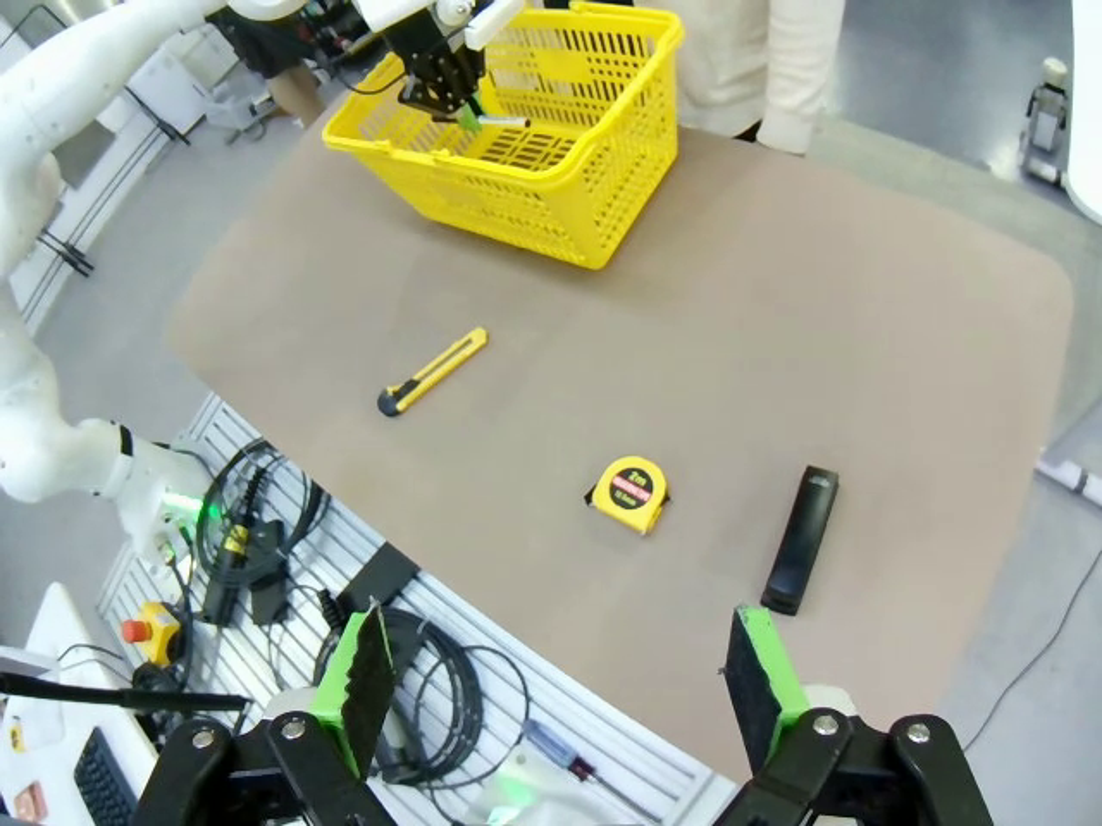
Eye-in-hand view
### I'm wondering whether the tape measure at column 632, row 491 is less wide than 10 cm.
yes

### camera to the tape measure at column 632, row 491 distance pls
around 53.4 cm

